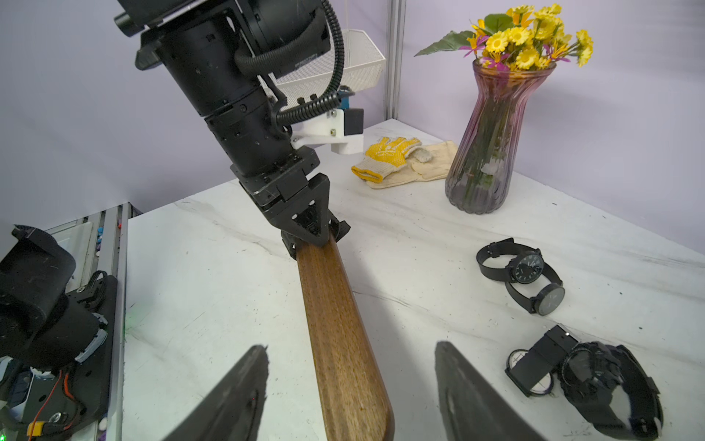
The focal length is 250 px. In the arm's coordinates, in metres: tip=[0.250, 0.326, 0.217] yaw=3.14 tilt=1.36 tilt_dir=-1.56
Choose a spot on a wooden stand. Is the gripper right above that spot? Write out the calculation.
Wooden stand: pixel (358, 417)
Spot straight below the gripper: (357, 432)
Error right in the image ≈ 0.001 m
Error up in the image ≈ 0.007 m
Image right, in the arm's axes = (cos(yaw), sin(yaw)) = (cos(3.14), sin(3.14)) = (-1.000, 0.002)
Image up, in the arm's axes = (-sin(yaw), cos(yaw)) = (-0.002, -1.000)
Move = error right × image right + error up × image up = 0.001 × (-1.000, 0.002) + 0.007 × (-0.002, -1.000) = (-0.001, -0.007) m
New position = tip + move = (0.250, 0.326) + (-0.001, -0.007) = (0.249, 0.319) m
Length of the move = √((-0.001)² + (-0.007)²) = 0.007 m
Lined up (within 0.02 m)? 0.007 < 0.02, so yes
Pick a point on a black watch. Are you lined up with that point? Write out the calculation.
Black watch: pixel (542, 305)
Spot straight below the gripper: (357, 432)
Error right in the image ≈ 0.217 m
Error up in the image ≈ 0.123 m
Image right, in the arm's axes = (cos(yaw), sin(yaw)) = (cos(3.14), sin(3.14)) = (-1.000, 0.002)
Image up, in the arm's axes = (-sin(yaw), cos(yaw)) = (-0.002, -1.000)
Move = error right × image right + error up × image up = 0.217 × (-1.000, 0.002) + 0.123 × (-0.002, -1.000) = (-0.217, -0.123) m
New position = tip + move = (0.250, 0.326) + (-0.217, -0.123) = (0.033, 0.203) m
Length of the move = √((-0.217)² + (-0.123)²) = 0.249 m
Lined up (within 0.02 m)? 0.249 ≥ 0.02, so no
